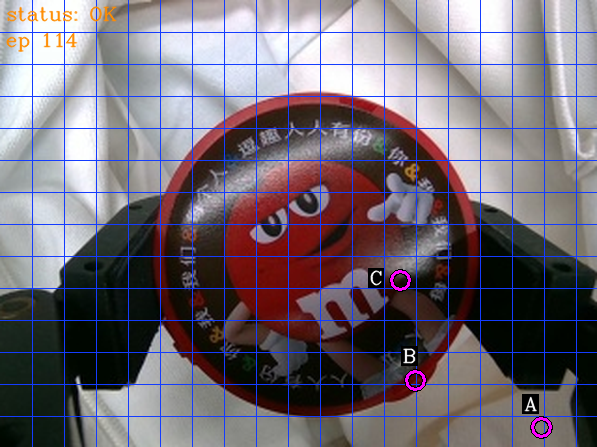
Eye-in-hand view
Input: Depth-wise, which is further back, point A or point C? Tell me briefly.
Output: Looks like point A.
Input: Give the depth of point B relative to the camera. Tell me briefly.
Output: Approximately 8.3 cm.
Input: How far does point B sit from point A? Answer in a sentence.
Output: It's about 8.0 cm.
